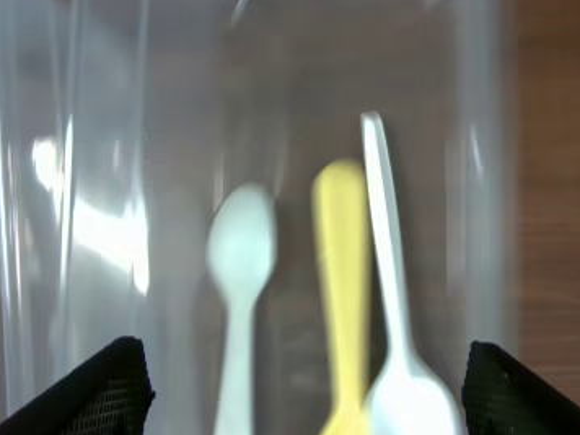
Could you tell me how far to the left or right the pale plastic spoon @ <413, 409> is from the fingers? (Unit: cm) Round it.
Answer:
4 centimetres right
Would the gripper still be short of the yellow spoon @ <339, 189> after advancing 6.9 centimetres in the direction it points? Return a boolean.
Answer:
true
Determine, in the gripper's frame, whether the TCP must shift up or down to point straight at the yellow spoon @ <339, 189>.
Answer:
down
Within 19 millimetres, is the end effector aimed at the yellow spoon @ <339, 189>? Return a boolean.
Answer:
false
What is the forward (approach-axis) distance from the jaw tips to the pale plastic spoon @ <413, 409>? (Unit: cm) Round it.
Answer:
about 9 centimetres
